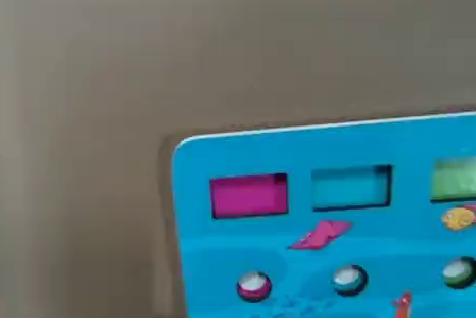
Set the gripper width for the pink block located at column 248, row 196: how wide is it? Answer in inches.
Probably around 0.5in.
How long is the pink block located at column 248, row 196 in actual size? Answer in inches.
I'd put the pink block located at column 248, row 196 at 0.9in.
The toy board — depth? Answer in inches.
Approximately 5.2in.
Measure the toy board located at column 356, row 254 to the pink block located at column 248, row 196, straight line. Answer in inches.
approx 1.6in
